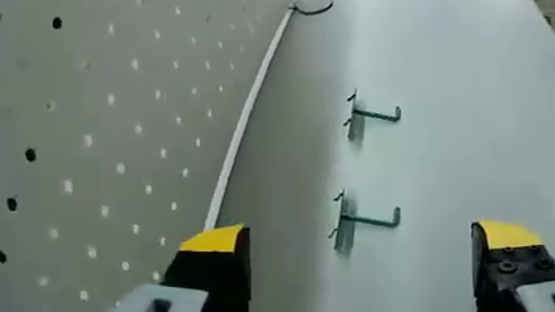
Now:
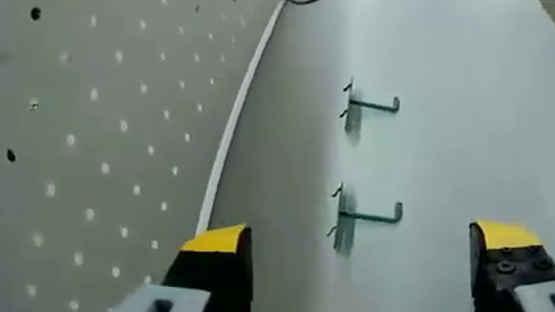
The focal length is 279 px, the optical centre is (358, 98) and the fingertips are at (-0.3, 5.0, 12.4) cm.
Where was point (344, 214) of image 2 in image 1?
[345, 218]
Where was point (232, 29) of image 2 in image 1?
[240, 37]
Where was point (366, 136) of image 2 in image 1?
[368, 144]
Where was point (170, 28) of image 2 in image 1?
[182, 37]
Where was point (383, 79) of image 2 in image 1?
[387, 88]
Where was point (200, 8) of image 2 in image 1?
[211, 18]
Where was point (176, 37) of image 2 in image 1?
[188, 46]
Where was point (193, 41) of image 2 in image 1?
[204, 49]
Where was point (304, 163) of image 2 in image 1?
[308, 169]
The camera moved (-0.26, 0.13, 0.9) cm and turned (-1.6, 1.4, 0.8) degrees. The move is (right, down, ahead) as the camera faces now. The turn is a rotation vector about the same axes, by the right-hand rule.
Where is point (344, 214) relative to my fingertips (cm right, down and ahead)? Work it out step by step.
Same point in image 1: (345, 218)
Lens distortion: small
Without the rotation = (345, 218) rotated by (1.6, -1.4, -0.8) degrees = (340, 209)
Disparity in y = 209 - 214 = -5 px, too small to triangulate
Depth ≈ 16.6 cm
Right of the camera ≈ -0.8 cm
Down from the camera ≈ 7.4 cm
Offset = (right, down, depth) - fingertips = (-0.8, 7.4, 16.6) - (-0.3, 5.0, 12.4) = (-0.5, 2.4, 4.2) cm
Would closing now pinch that exact spot? no
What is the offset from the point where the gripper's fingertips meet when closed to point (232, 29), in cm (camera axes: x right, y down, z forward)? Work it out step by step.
Same point in image 1: (240, 37)
Lens distortion: too large to triangulate
Depth ≈ 22.7 cm
Right of the camera ≈ -11.3 cm
Down from the camera ≈ -6.2 cm
Offset = (right, down, depth) - fingertips = (-11.3, -6.2, 22.7) - (-0.3, 5.0, 12.4) = (-11.0, -11.2, 10.3) cm
Would closing now pinch that exact spot? no
